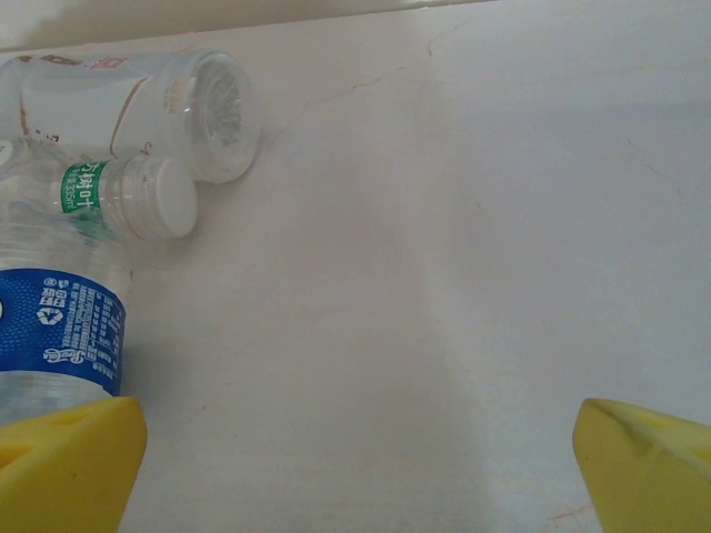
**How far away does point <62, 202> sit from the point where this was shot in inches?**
7.8

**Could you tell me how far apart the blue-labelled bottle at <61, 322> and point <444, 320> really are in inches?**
5.5

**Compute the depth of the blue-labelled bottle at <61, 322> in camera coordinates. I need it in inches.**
5.7

